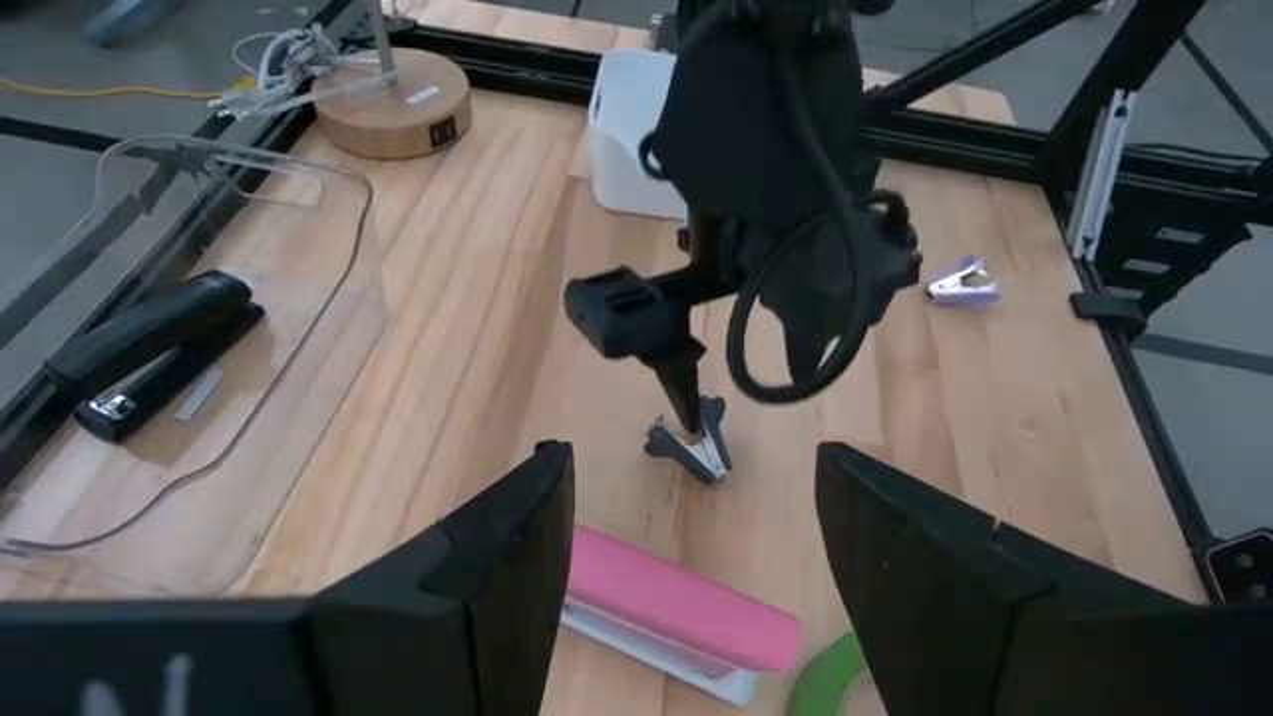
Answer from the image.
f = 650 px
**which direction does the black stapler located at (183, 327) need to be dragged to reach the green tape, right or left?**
right

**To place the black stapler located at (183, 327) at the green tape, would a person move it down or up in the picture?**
down

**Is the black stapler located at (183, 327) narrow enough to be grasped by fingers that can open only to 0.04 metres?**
no

